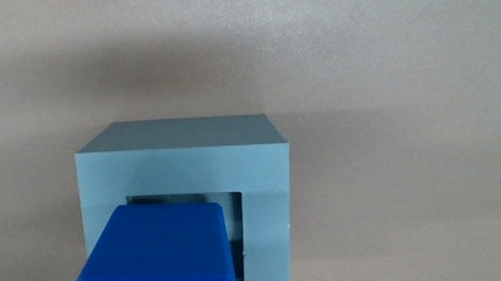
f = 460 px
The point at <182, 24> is 0 millimetres above the table.
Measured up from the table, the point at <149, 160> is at 78 millimetres.
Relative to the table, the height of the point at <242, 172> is 78 millimetres.
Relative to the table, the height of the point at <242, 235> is 72 millimetres.
